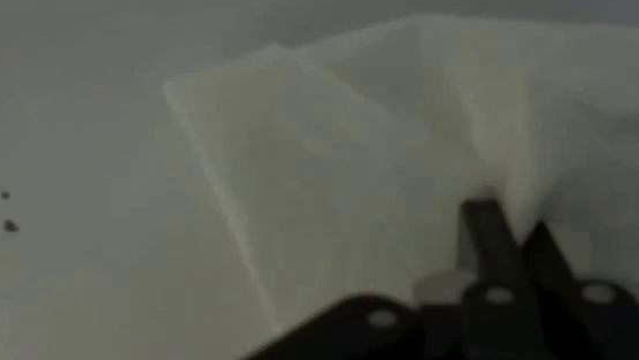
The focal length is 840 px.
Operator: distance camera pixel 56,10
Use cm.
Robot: 19.9
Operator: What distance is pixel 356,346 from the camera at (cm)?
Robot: 11.1
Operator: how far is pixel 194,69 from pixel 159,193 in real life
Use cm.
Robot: 3.2
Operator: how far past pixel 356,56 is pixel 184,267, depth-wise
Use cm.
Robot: 2.9
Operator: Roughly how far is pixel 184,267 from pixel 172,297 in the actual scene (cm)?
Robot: 0.9
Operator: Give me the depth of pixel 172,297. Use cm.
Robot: 21.8
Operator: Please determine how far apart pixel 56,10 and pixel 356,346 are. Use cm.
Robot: 12.7
